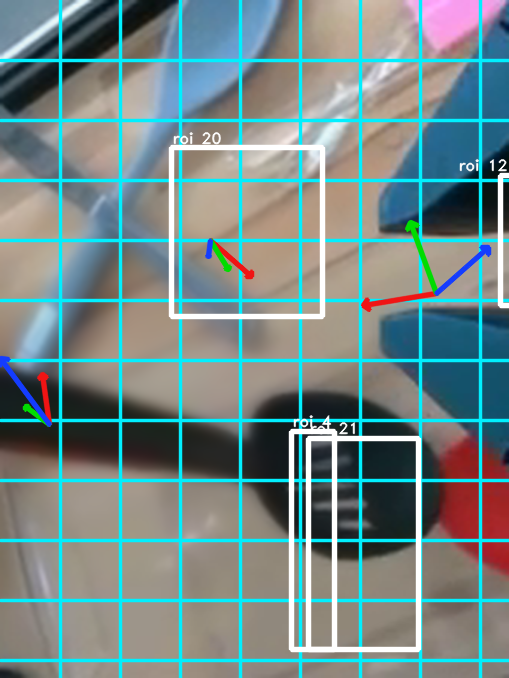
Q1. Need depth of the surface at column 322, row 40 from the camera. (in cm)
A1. 49.4

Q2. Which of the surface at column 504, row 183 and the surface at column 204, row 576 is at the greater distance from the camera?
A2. surface at column 204, row 576

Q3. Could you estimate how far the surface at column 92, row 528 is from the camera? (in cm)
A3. 52.1

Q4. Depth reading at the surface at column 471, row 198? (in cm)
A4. 9.1

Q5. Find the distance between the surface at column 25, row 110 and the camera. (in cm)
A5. 58.1

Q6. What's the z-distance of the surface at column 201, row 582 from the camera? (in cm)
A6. 48.7

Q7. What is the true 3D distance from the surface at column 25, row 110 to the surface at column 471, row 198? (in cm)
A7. 52.7

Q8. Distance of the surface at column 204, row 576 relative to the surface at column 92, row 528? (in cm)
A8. 7.2

